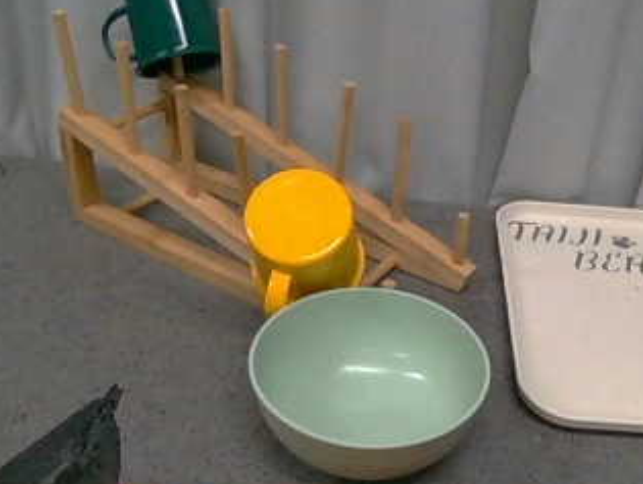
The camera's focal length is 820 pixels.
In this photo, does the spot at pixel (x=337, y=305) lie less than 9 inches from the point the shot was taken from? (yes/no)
No.

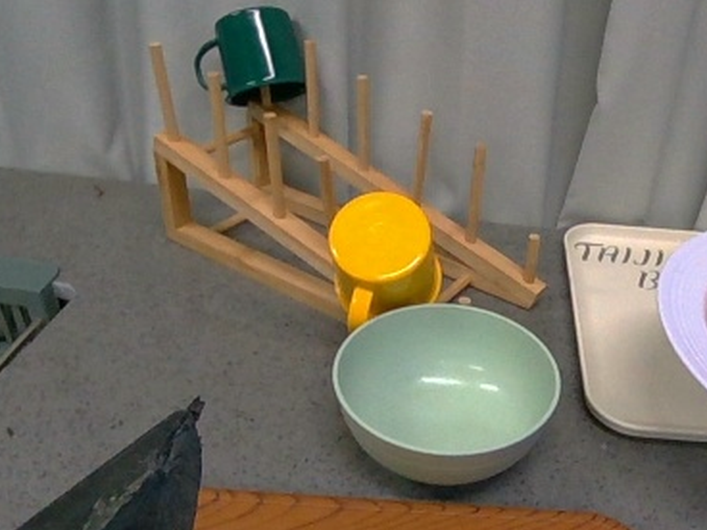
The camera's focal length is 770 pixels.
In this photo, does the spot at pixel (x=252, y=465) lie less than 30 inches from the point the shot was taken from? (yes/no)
Yes.

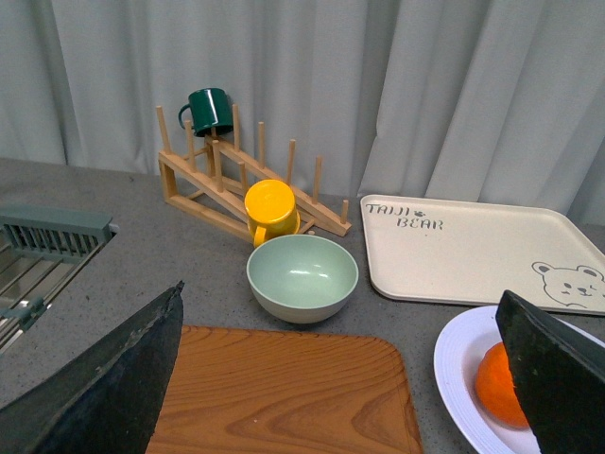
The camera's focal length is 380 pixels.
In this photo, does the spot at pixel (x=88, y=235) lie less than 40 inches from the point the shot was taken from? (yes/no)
Yes.

